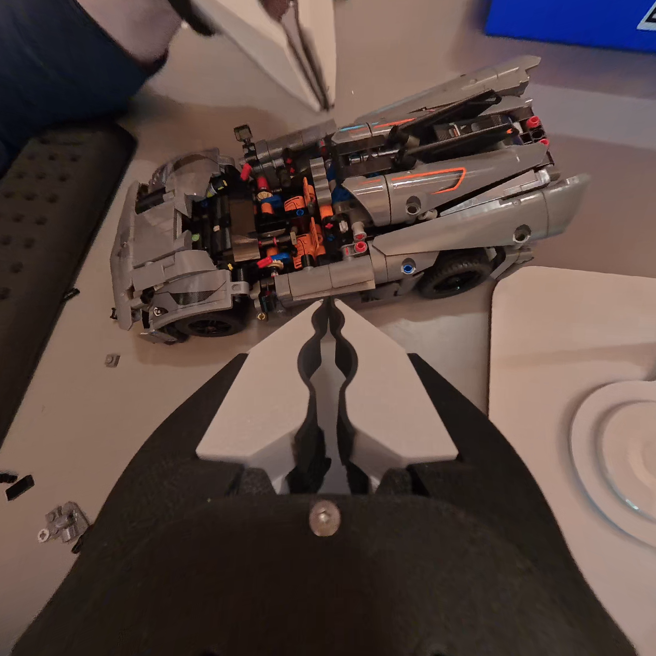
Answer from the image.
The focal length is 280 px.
[request] Any idea how far pixel (204, 249) is from pixel (374, 97)?
a) 35.0 cm
b) 21.6 cm
[reply] b
[request] What distance separates pixel (203, 287) from the camera?
a) 10.9 cm
b) 15.7 cm
[reply] b
[request] How far away does pixel (313, 13) sit from the point where this was shot?
a) 15.7 cm
b) 10.8 cm
[reply] b
[request] Does pixel (349, 58) lie farther from the camera than pixel (204, 249)?
a) Yes
b) No
[reply] a
[request] distance camera pixel (591, 339)
a) 17.4 cm
b) 27.4 cm
[reply] a
